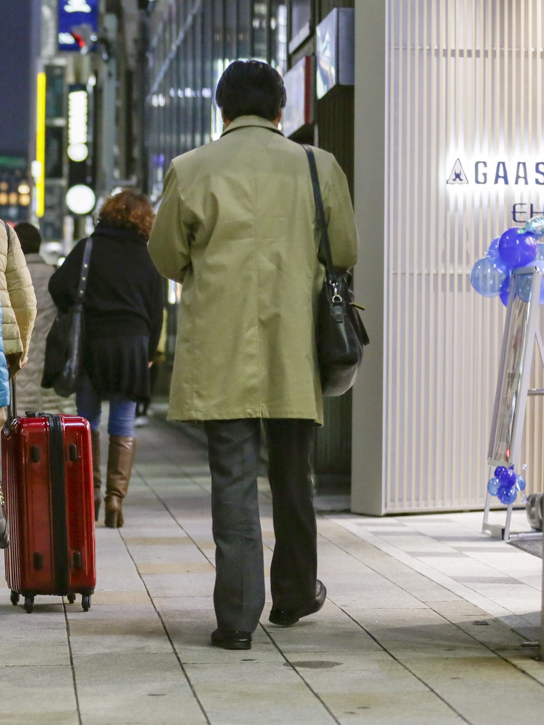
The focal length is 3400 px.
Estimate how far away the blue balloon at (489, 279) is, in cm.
1775.2
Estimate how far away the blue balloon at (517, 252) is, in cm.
1717.2
